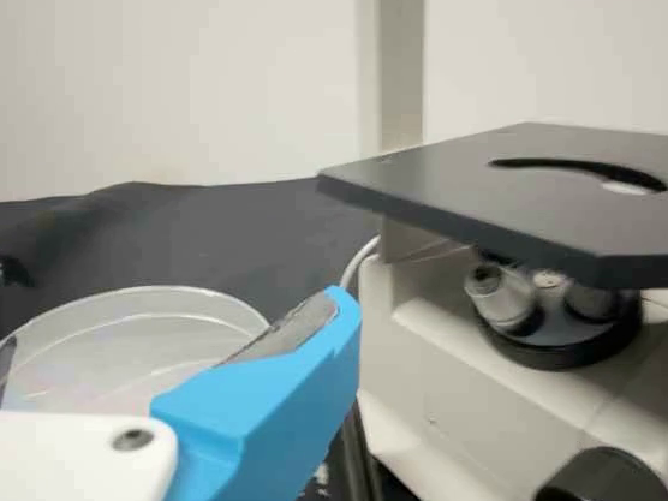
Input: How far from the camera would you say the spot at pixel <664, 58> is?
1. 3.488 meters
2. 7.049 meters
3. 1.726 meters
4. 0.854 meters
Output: 4.
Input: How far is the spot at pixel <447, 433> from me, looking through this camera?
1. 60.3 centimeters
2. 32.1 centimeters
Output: 2.
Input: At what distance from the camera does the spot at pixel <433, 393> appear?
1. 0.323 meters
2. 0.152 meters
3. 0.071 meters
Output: 1.
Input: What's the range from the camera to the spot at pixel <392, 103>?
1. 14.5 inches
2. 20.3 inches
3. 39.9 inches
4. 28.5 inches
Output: 1.
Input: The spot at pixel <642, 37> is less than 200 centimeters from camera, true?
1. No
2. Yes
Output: 2.
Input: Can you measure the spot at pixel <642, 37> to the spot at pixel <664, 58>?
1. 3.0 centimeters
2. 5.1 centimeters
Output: 2.
